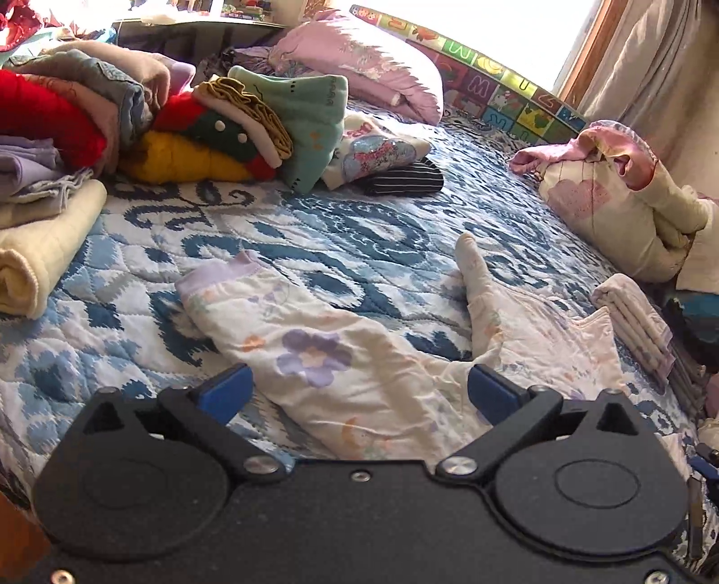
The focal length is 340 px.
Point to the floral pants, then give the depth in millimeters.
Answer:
[315,355], 242 millimeters

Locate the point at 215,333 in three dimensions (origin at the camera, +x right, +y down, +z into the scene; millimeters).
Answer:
(-103, 31, 220)

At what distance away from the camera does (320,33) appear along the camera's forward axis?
93.7 centimetres

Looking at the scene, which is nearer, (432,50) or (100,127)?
(100,127)

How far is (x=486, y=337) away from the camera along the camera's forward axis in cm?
30.7

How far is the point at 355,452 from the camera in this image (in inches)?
7.97

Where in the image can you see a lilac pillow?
[360,59]

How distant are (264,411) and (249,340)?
52mm

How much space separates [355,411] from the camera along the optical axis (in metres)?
0.22

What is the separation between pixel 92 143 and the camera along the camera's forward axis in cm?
23.4

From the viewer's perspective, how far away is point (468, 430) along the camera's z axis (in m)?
0.24

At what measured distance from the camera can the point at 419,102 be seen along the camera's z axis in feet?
3.53

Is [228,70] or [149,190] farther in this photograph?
[228,70]

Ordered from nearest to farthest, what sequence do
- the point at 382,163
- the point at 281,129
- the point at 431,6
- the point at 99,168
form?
the point at 99,168 → the point at 281,129 → the point at 382,163 → the point at 431,6

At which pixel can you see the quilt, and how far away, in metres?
(360, 234), 0.410 metres

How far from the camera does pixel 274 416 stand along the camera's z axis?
21.3 centimetres

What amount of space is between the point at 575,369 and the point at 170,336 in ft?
1.44

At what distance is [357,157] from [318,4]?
5.058 feet

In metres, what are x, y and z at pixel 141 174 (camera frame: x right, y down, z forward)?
(-0.266, -0.138, 0.324)

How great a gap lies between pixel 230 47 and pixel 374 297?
167.5 cm
